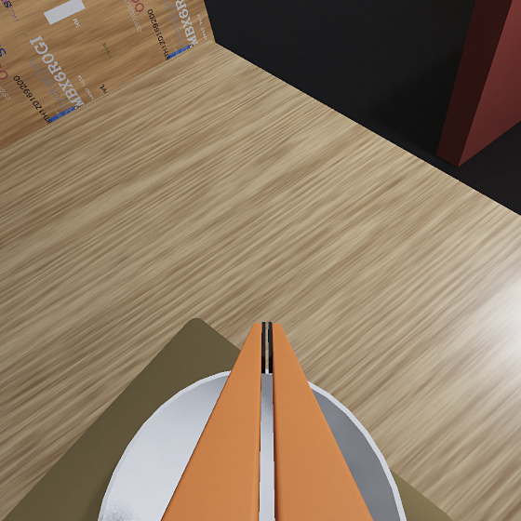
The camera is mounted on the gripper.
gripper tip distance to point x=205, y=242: 24.8 cm
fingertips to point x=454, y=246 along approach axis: 17.8 cm
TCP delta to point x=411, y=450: right by 9.9 cm / down by 13.5 cm / forward by 3.9 cm
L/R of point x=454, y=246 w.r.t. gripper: right
